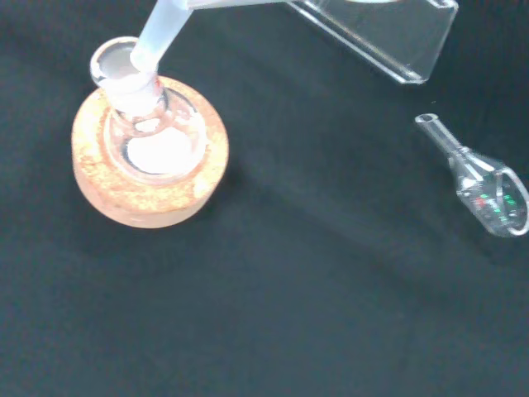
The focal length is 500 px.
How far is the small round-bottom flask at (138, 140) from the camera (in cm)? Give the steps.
True size: about 7.9 cm
Edge pixels: (87, 199), (186, 86)
Size in the image = sqrt((186 - 87)^2 + (199 - 86)^2) = 150 px
Distance = focal length * true size / size in the image = 500 * 7.9 / 150 = 26.3 cm
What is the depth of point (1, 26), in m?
0.283
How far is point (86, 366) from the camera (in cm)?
24.3
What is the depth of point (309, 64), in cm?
35.2
